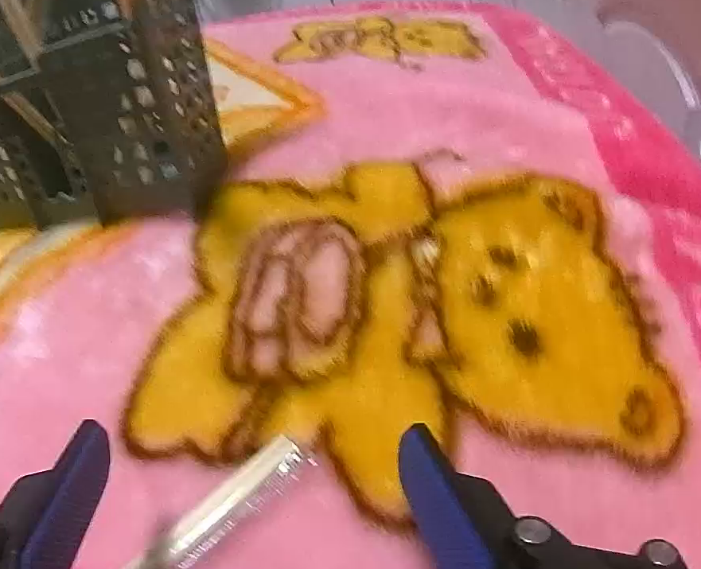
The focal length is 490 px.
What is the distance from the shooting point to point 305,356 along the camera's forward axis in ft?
0.574

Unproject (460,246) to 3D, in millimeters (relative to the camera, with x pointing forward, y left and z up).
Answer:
(213, -49, 17)

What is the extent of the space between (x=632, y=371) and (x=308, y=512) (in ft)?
0.410

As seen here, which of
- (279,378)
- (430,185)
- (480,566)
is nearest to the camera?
(480,566)

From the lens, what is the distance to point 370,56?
0.411 meters

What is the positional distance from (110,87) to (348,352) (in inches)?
6.45

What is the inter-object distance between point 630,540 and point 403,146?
0.232 metres

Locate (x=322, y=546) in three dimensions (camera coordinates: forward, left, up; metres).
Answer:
(0.123, 0.005, -0.073)

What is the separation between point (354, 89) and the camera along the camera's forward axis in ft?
1.160

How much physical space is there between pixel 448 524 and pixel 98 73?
22.7cm

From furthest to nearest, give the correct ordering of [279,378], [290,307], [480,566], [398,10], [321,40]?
1. [398,10]
2. [321,40]
3. [290,307]
4. [279,378]
5. [480,566]

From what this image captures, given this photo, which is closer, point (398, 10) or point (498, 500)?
point (498, 500)

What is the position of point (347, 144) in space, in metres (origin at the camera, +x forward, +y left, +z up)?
(0.285, 0.000, 0.084)

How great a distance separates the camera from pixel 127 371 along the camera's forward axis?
0.570 ft

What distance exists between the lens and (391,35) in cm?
46.3

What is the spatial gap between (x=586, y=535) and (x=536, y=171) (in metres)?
0.185

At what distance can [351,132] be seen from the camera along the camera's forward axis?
0.298m

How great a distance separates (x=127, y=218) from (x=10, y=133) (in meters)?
0.087

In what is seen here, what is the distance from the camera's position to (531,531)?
0.251 feet

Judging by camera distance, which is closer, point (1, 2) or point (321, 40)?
point (1, 2)

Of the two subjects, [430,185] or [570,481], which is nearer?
[570,481]

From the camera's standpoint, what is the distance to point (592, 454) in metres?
0.137

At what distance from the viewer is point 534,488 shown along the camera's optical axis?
13.1 centimetres
